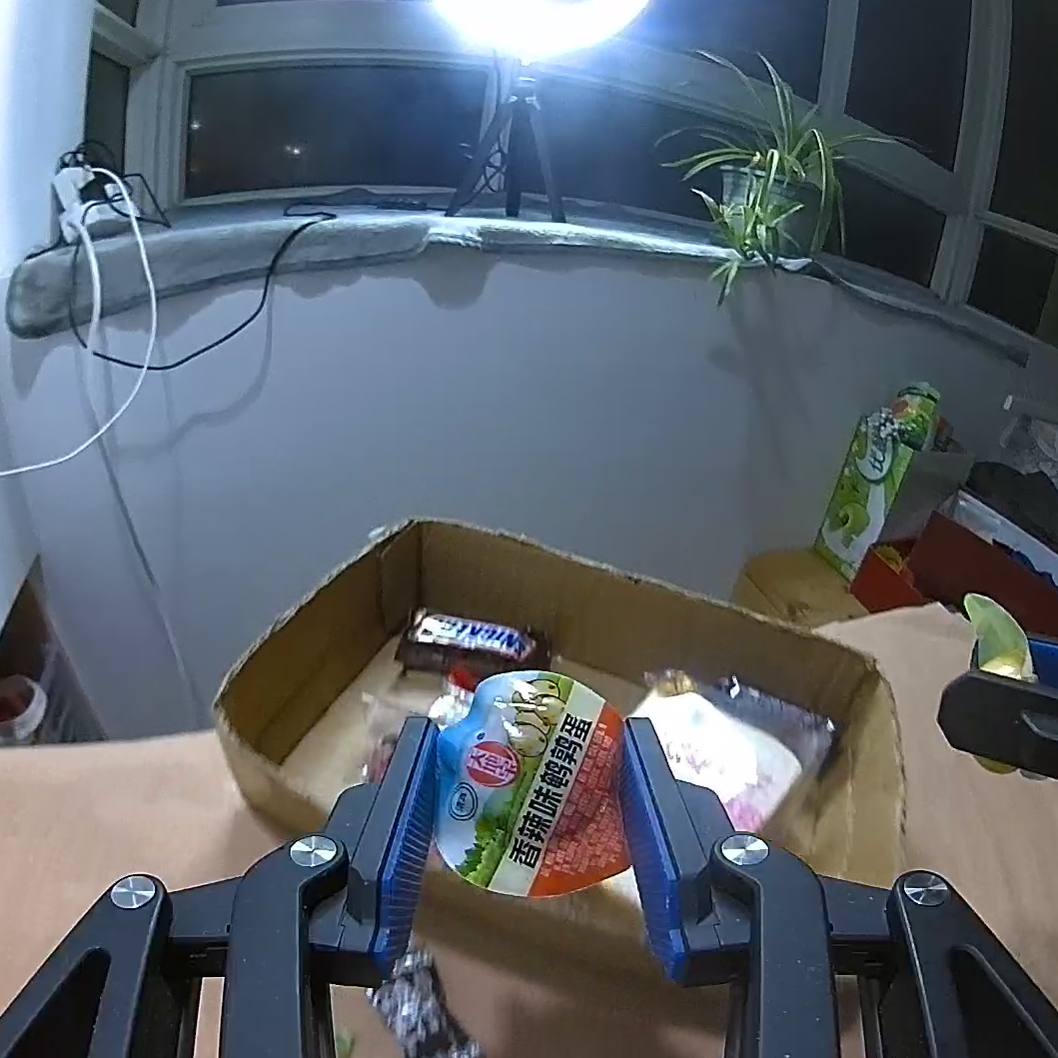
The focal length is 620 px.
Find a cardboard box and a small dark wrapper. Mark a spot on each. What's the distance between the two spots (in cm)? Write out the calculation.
Cardboard box: pixel (288, 712), depth ≈ 25.6 cm
Small dark wrapper: pixel (438, 639), depth ≈ 29.8 cm
Offset across the image ≈ 7.0 cm
Depth offset = 29.8 - 25.6 = 4.2 cm
Distance = √(offset across the image² + depth offset²) = √(7.0² + 4.2²) = 8.2 cm
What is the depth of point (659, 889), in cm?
7.6
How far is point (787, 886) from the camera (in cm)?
6.7
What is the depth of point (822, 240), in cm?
56.9
